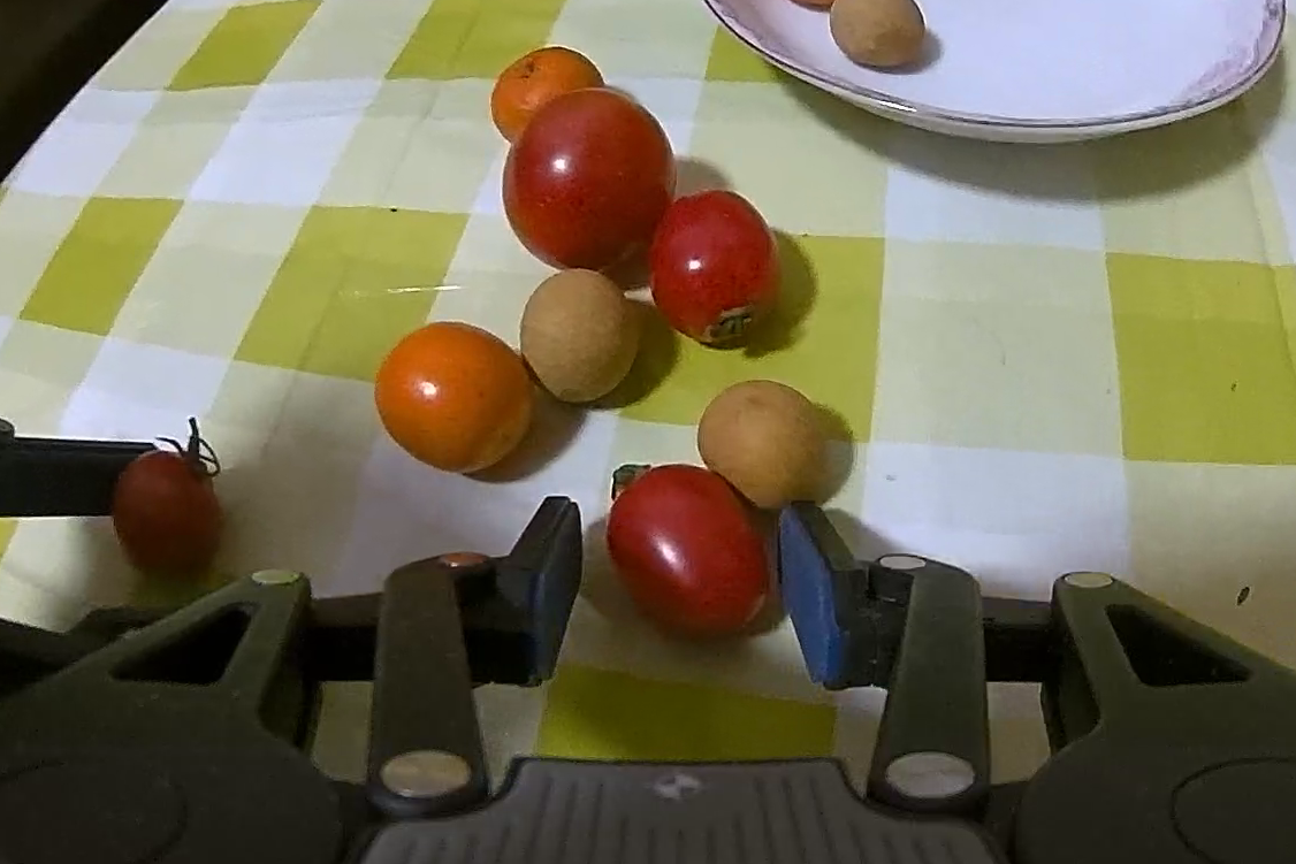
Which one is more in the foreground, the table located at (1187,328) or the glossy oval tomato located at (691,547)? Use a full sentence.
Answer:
Out of the table and the glossy oval tomato located at (691,547), closest to the camera is the glossy oval tomato.
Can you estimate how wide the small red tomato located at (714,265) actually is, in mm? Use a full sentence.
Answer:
In reality, the small red tomato located at (714,265) is 28 millimetres wide.
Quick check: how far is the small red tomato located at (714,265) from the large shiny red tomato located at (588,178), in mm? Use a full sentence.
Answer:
The Euclidean distance from the small red tomato located at (714,265) to the large shiny red tomato located at (588,178) measures 35 millimetres.
